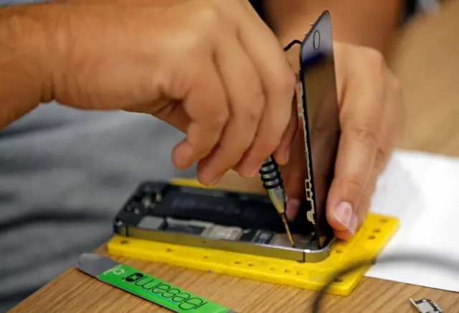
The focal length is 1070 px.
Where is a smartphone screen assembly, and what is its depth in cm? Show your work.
Location: (318, 123)
Edges: (320, 17), (320, 245)
Size in the image = 245 − 17 = 228 px
Physical size ≈ 11.8 cm
Depth = focal length × physical size ÷ size in the image = 1070 × 11.8 ÷ 228 = 55.4 cm
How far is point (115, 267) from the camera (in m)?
0.559
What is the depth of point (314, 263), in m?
0.547
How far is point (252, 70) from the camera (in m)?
0.507
